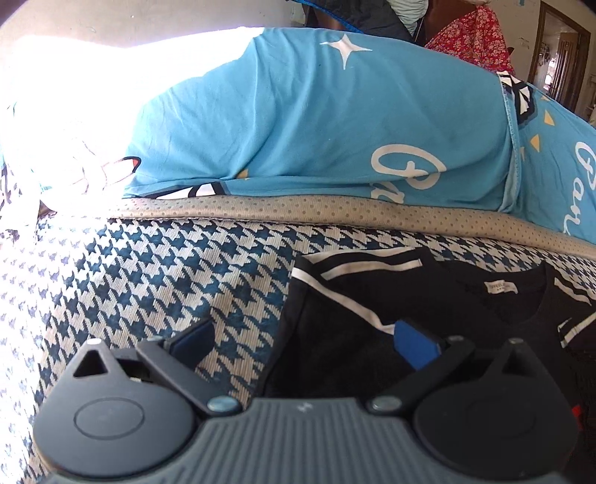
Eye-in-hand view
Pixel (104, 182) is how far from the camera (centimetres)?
Approximately 26.7 cm.
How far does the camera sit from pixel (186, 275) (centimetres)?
Roughly 19.9 cm.
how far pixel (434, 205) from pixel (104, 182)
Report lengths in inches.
~14.9 in
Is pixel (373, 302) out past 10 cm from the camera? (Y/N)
Y
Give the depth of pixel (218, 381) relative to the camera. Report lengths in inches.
Looks like 6.0 in.
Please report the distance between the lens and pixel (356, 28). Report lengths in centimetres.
The camera is 74.5 cm from pixel (356, 28).
